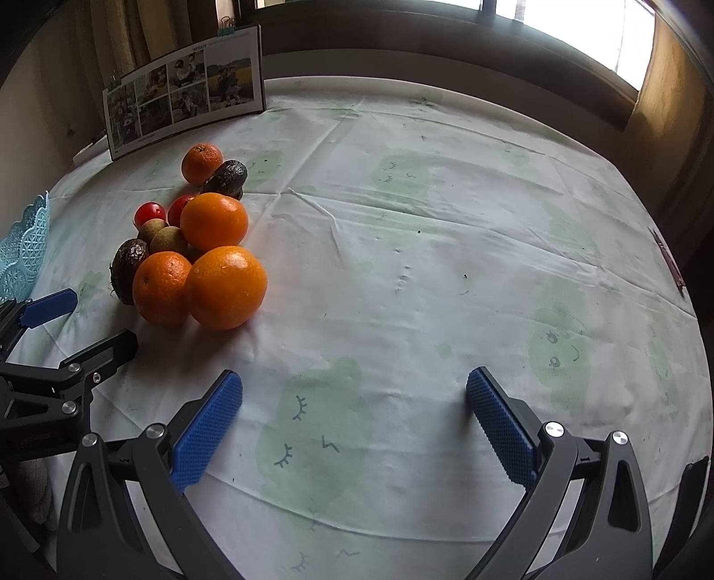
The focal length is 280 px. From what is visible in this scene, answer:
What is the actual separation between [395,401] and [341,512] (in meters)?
0.053

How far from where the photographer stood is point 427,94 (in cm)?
31.0

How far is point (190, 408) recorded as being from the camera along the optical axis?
77 millimetres

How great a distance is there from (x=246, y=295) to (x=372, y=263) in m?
0.070

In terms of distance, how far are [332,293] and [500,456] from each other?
4.16 inches

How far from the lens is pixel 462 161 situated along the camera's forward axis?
219mm

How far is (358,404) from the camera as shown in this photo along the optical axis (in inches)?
4.23

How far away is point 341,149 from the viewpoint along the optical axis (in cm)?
22.4

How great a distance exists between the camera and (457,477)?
0.088m

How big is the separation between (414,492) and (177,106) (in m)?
0.492

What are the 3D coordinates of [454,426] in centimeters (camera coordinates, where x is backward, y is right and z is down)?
(-10.1, 4.2, 5.6)

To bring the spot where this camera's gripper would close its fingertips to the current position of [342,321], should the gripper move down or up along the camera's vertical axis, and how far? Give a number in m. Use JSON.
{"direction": "up", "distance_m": 0.024}

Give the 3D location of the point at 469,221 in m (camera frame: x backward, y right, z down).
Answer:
(-0.170, 0.077, -0.049)

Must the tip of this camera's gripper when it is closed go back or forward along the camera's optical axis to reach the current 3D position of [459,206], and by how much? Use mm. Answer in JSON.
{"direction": "forward", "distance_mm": 50}

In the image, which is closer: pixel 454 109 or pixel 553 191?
pixel 553 191

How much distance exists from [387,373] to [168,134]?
0.445 metres

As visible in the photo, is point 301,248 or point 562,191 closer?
point 301,248

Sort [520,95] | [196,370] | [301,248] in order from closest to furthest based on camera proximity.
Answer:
[196,370]
[301,248]
[520,95]

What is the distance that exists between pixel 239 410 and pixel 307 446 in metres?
0.034

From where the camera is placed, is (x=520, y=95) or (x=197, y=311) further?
(x=520, y=95)

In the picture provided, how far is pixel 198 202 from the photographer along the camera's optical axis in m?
0.134

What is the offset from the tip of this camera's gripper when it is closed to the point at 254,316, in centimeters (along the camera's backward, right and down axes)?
(-0.1, -5.1, -2.5)

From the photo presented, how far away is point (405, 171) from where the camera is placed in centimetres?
20.4

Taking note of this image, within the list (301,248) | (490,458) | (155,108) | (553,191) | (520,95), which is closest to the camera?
(490,458)

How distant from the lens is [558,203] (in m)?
0.192

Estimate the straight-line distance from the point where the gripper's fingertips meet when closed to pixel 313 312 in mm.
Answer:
35

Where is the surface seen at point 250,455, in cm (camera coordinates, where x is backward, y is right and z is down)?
(-9.4, -4.4, 6.7)
